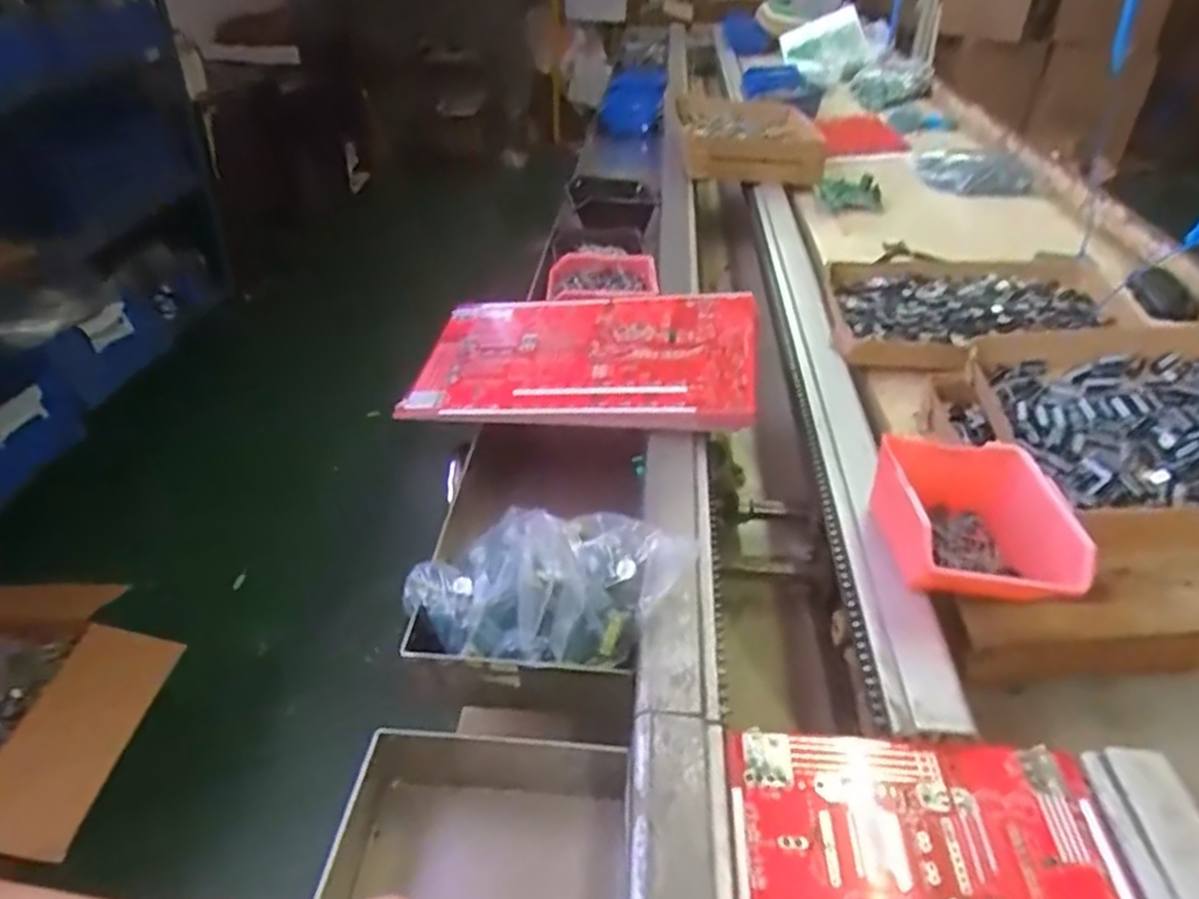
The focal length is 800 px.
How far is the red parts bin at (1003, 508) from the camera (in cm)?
56.6
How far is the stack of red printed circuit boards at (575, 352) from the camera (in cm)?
77.9
